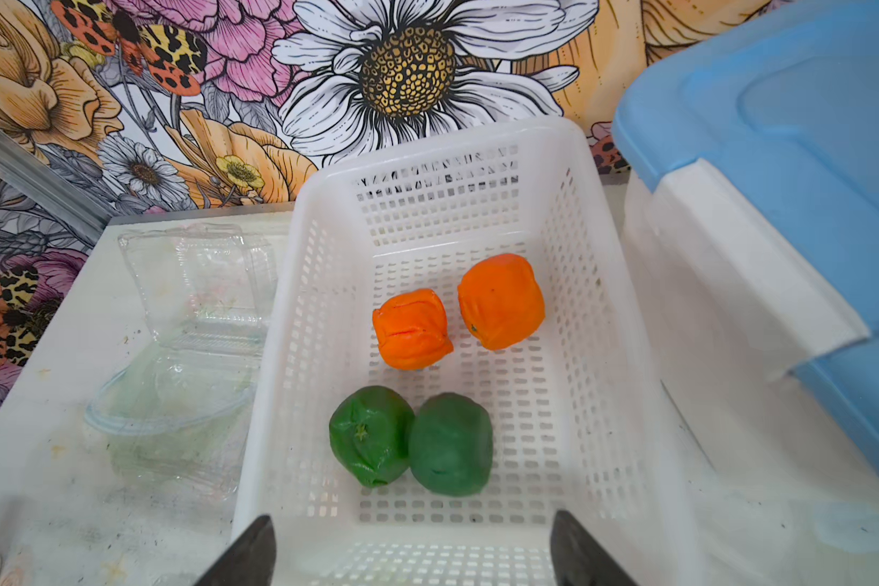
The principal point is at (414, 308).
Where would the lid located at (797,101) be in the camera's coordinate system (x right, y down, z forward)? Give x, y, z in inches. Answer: (7.4, -3.9, 6.9)
